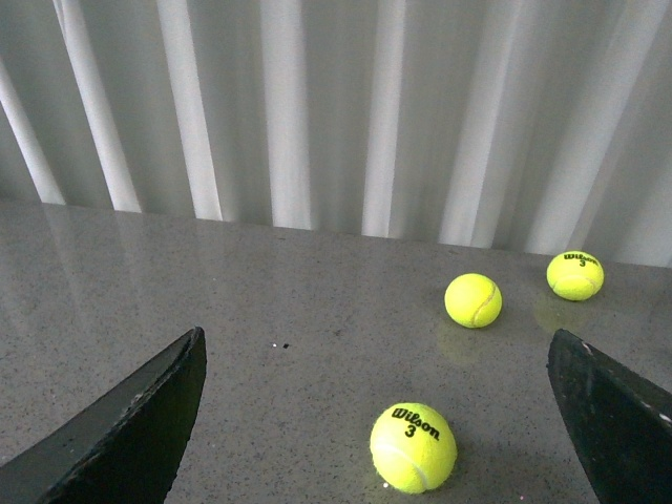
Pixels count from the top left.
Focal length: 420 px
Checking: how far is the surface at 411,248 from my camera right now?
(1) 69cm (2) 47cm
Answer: 1
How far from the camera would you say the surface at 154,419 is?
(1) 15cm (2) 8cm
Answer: 2
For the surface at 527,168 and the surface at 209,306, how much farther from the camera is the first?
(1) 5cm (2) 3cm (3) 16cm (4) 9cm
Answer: 4
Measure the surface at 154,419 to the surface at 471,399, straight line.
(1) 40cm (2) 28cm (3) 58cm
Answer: 1
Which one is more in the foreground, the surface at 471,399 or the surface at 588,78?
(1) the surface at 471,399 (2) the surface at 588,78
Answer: 1
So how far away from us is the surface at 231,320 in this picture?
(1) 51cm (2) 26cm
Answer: 1
